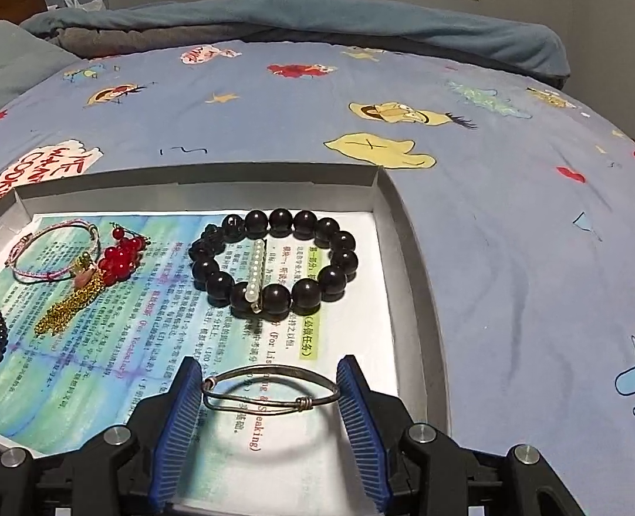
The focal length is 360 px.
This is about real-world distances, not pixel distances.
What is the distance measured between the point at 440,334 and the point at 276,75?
0.579 meters

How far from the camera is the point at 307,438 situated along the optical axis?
0.123 metres

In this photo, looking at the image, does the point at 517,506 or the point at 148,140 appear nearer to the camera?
the point at 517,506

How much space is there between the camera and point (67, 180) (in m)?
0.221

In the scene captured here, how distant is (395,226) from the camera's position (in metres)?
0.187

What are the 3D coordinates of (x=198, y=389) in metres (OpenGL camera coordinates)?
(-0.038, -0.043, -0.108)

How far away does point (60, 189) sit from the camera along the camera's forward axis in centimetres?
22.4

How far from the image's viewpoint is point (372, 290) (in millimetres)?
180

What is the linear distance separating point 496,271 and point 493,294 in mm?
22

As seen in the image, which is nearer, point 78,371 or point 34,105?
point 78,371

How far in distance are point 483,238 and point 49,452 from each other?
264 mm

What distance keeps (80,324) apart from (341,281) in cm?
13.8

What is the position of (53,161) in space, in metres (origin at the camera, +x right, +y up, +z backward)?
(-0.290, 0.115, -0.315)

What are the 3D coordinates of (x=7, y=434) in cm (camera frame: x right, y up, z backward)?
(-13.4, -7.8, -10.0)

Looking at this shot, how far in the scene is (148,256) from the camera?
0.200 meters

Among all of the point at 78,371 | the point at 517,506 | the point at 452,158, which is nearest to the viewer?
the point at 517,506

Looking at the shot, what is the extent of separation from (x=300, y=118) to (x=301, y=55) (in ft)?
1.521

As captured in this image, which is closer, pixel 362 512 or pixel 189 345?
pixel 362 512

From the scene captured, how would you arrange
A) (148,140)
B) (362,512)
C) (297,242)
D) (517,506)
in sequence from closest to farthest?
(517,506) → (362,512) → (297,242) → (148,140)

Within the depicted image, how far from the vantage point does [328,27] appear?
0.877 m

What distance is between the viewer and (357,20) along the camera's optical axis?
2.848ft

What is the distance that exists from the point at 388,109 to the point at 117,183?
0.339m

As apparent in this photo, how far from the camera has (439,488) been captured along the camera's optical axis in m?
0.060
